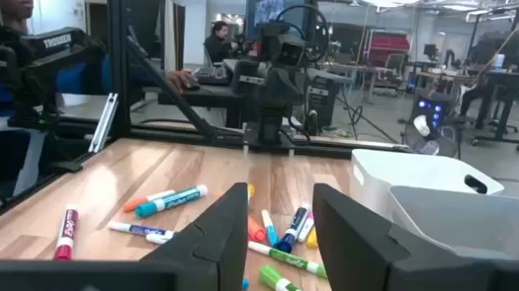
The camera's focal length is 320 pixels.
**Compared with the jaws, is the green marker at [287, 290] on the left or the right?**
Right

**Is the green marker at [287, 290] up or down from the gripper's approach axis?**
Down

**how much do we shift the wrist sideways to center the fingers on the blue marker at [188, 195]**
Left: 10.7 centimeters

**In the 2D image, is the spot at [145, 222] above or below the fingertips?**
Below

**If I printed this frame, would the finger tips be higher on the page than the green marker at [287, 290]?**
Yes

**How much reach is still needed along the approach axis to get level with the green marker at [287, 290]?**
About 15.0 centimeters

